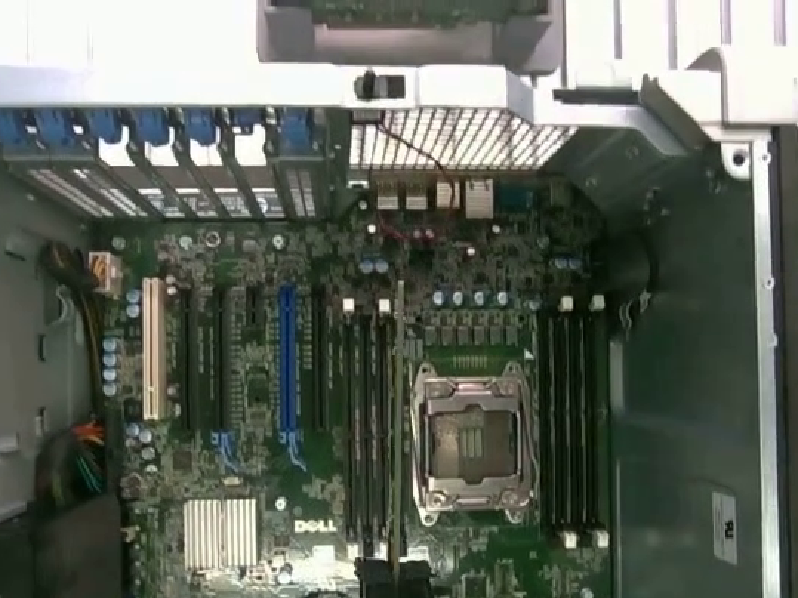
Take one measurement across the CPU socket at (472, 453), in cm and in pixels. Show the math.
True size ≈ 8.4 cm
Endpoints: (470, 378), (474, 509)
Size in the image = √((474 - 470)² + (509 - 378)²) = 131 px
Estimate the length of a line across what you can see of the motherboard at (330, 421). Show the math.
True size ≈ 31.2 cm
Endpoints: (111, 436), (606, 403)
Size in the image = √((606 - 111)² + (436 - 403)²) = 496 px
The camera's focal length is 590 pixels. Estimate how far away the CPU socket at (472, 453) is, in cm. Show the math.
Depth = focal length × true size / size in the image = 590 × 8.4 / 131 = 37.8 cm
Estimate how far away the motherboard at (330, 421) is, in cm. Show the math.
Depth = focal length × true size / size in the image = 590 × 31.2 / 496 = 37.1 cm
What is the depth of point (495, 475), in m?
0.37
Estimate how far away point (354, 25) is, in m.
0.38
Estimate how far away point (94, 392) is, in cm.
36.2
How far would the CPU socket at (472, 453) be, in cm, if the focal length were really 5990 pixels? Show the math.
Depth = focal length × true size / size in the image = 5990 × 8.4 / 131 = 384.1 cm
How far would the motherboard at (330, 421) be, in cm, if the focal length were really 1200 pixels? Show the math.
Depth = focal length × true size / size in the image = 1200 × 31.2 / 496 = 75.5 cm
